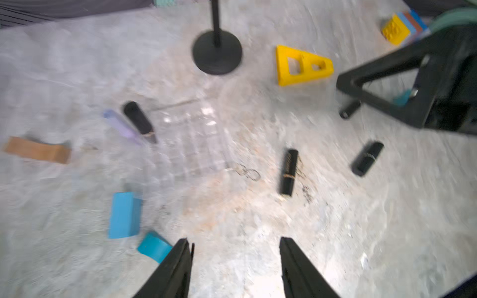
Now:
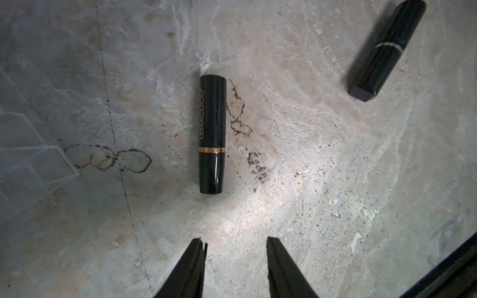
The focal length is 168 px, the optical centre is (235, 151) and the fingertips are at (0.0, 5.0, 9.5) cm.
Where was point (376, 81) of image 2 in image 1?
[365, 169]
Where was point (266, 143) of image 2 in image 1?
[312, 184]
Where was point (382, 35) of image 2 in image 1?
[366, 151]
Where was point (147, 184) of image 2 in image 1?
[256, 186]
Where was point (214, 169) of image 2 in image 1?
[291, 184]
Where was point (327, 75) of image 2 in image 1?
[341, 162]
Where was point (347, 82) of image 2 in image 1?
[351, 167]
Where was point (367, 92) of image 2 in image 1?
[362, 173]
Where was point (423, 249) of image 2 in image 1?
[414, 284]
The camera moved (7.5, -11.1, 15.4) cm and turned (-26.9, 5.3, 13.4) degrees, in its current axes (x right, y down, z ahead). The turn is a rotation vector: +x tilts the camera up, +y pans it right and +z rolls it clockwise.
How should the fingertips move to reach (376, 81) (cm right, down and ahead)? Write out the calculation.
Same point in image 1: (365, 169)
Lens distortion: small
Corrected for the turn = (365, 169) rotated by (26.9, -5.3, -13.4) degrees = (345, 58)
Shift in x = 345 - 376 = -31 px
Pixels from centre = 345 - 235 = 110 px
Depth = (focal length * move right - pixels from centre * move ahead) / shift = (168 * 7.5 - 110 * 15.4) / (-31) = (1260 - 1694) / (-31) = -434 / (-31) = 14.0 cm
Right of the camera ~ 11.8 cm
Down from the camera ~ -5.5 cm
Offset = (right, down, depth) - fingertips = (11.8, -5.5, 14.0) - (0.0, 5.0, 9.5) = (11.8, -10.5, 4.5) cm
Between the fingers? no
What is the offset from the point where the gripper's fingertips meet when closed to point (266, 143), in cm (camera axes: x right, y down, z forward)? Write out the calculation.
Same point in image 1: (312, 184)
Lens distortion: small, but non-square pixels can throw off triangulation
Estimated depth ~ 14.3 cm
Right of the camera = (x - centre x) * depth / focal length = (266 - 235) * 14.3 / 168 = 2.6 cm
Down from the camera = (y - centre y) * depth / focal length = (143 - 151) * 14.3 / 168 = -0.7 cm
Offset = (right, down, depth) - fingertips = (2.6, -0.7, 14.3) - (0.0, 5.0, 9.5) = (2.6, -5.7, 4.8) cm
Between the fingers? no
